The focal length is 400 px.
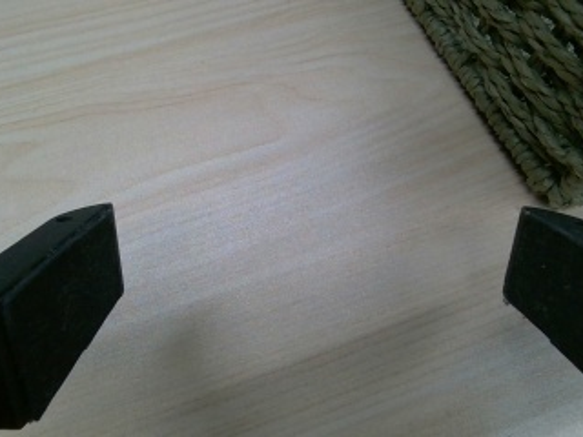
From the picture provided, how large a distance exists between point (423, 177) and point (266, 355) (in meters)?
0.078

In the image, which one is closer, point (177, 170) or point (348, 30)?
point (177, 170)

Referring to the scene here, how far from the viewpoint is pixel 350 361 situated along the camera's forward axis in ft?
0.367

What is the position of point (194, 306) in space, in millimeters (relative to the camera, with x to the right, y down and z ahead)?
(-29, 26, 118)

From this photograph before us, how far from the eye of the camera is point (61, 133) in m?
0.143

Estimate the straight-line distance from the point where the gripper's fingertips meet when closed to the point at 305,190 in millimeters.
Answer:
25

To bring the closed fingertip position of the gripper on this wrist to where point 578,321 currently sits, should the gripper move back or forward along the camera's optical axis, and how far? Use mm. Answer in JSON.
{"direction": "back", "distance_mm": 36}

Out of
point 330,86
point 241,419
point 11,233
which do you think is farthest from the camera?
point 330,86

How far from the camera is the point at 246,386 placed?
109 millimetres

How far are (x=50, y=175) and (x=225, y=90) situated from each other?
70 millimetres

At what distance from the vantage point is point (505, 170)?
0.137 metres

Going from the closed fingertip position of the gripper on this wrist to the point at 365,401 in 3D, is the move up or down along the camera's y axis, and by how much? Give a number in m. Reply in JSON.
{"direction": "down", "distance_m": 0.048}

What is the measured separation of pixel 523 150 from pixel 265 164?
8.6cm

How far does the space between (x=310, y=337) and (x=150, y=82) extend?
11.2 cm

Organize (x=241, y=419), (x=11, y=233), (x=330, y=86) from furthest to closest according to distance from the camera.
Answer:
(x=330, y=86)
(x=11, y=233)
(x=241, y=419)

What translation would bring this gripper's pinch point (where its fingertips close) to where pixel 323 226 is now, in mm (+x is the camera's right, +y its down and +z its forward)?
(2, 1, 17)

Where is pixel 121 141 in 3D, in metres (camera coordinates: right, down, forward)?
(-0.062, -0.028, 0.142)

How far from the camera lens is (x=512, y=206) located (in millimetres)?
132

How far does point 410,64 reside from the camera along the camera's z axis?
0.512ft

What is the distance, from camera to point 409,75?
0.505ft

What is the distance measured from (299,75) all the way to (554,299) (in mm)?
114

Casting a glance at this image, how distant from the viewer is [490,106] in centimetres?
13.8

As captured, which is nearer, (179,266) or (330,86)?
(179,266)

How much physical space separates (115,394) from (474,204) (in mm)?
124

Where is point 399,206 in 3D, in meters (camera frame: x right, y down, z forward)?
(0.036, -0.004, 0.131)

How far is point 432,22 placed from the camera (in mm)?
154

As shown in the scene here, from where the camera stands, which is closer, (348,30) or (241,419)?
(241,419)
